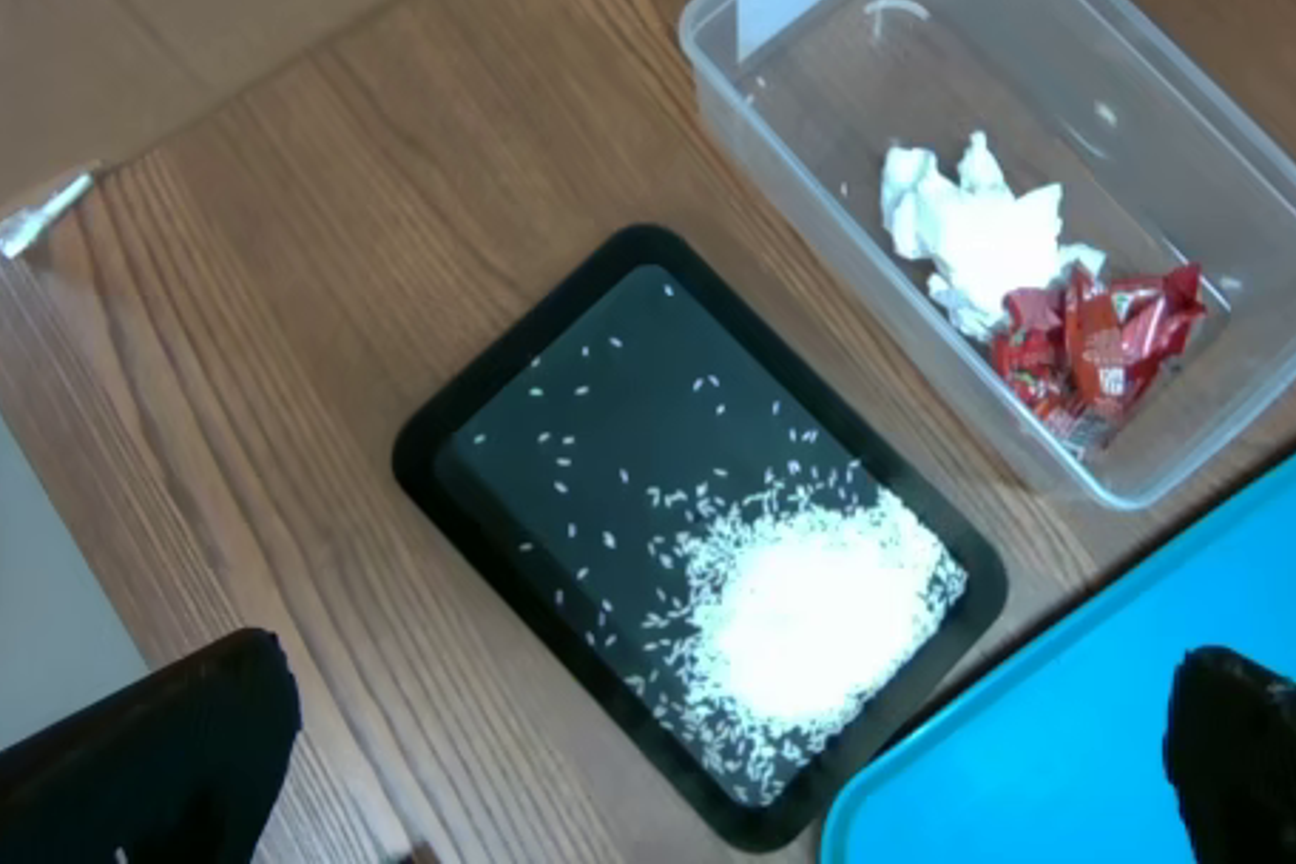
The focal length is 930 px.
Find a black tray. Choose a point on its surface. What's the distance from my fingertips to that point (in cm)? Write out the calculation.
Where the fingertips would meet: pixel (725, 682), depth ≈ 9.5 cm
Black tray: pixel (694, 410), depth ≈ 49.7 cm
Ahead = object depth - fingertip depth = 49.7 - 9.5 = 40.2 cm
Right of the fingertips ≈ -2.0 cm
Down from the fingertips ≈ -0.4 cm
Total distance = sqrt(ahead^2 + right^2 + down^2) = sqrt(40.2^2 + (-2.0)^2 + (-0.4)^2) = 40.3 cm
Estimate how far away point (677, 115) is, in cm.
53.8
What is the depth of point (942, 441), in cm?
50.0
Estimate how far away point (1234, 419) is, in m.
0.404
